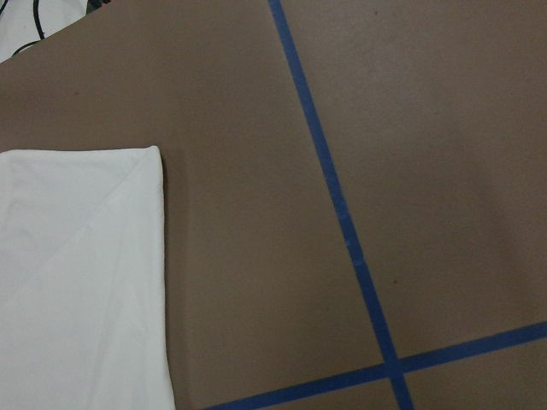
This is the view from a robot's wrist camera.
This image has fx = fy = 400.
[request] Say how far the spot at pixel (202, 179) is from the spot at pixel (462, 288). I need it in cm. Just the number.
[reply] 22.2
[request] Find the distance between the spot at pixel (462, 288) and the camera. I need it in cm. Just the number.
[reply] 27.8
[request] Could you work out the distance between the spot at pixel (529, 69) and the spot at pixel (63, 346), in cm? Just the number.
[reply] 44.7
